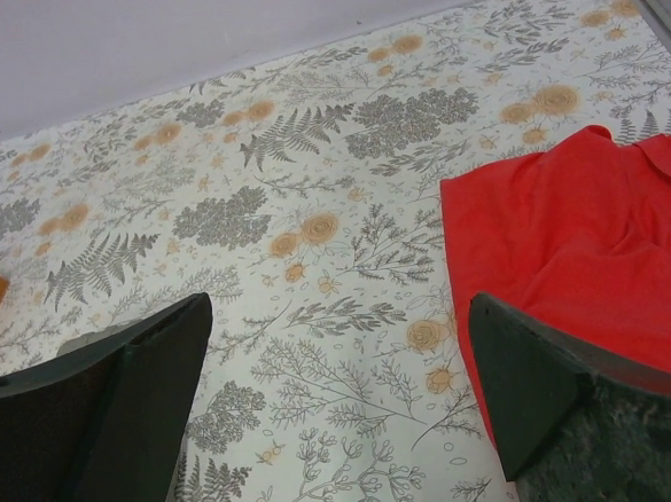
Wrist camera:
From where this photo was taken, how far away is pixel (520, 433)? ~10.6 centimeters
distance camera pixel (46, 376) ~8.0 centimeters
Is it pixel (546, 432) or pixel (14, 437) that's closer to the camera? pixel (14, 437)
